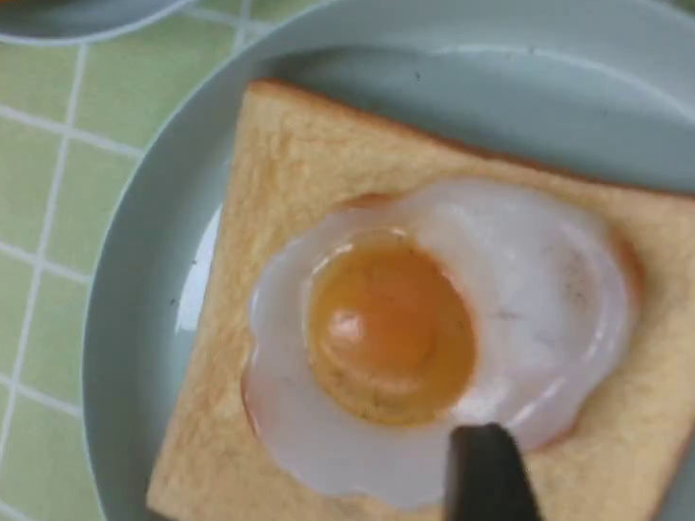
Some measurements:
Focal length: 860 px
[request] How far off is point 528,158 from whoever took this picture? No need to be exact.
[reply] about 0.18 m
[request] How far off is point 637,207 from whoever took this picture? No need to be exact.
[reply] about 0.17 m
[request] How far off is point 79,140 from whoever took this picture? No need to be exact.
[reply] about 0.24 m
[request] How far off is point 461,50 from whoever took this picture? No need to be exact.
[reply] about 0.20 m
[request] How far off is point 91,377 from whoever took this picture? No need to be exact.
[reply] about 0.23 m
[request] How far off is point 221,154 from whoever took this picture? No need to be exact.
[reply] about 0.22 m
